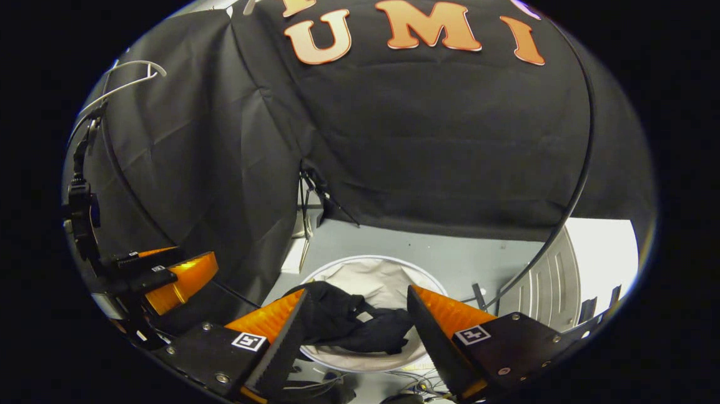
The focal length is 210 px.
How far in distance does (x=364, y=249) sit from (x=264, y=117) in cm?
94.8

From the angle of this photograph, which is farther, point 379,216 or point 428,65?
point 379,216

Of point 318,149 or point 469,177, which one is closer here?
point 469,177

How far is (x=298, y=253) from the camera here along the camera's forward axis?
3.752ft

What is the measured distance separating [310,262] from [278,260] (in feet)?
0.649

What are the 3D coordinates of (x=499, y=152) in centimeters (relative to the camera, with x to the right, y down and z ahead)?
(55.9, -22.0, 63.0)

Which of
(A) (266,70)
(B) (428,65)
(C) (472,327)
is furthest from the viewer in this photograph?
(A) (266,70)

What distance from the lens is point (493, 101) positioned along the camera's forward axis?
52.2 cm

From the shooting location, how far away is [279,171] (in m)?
0.934

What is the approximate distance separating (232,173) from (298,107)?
47.3cm

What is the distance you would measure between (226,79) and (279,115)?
0.383 metres

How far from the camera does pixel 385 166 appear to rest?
33.56 inches

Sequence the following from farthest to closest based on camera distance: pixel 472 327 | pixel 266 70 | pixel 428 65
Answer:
1. pixel 266 70
2. pixel 428 65
3. pixel 472 327

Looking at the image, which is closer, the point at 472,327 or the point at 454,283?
the point at 472,327

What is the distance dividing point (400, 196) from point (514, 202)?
0.567m

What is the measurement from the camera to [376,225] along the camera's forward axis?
1.099 m

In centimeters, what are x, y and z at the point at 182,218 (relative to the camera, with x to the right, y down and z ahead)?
(-75.4, 8.5, 59.3)

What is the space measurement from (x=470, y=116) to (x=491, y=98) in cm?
13.1

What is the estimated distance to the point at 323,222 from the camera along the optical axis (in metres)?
1.205

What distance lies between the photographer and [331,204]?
41.88 inches

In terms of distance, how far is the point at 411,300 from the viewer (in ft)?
0.447

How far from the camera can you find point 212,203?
72.9 centimetres

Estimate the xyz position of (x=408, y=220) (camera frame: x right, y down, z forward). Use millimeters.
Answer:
(248, 108, 1002)
